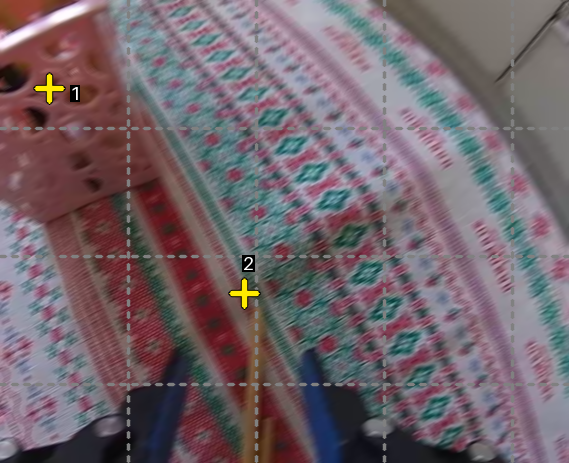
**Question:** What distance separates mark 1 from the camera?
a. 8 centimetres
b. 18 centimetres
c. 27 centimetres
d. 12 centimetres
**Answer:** a. 8 centimetres

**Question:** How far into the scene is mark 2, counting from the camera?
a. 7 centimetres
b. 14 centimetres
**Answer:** b. 14 centimetres

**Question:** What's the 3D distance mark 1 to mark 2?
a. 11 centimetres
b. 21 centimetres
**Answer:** a. 11 centimetres

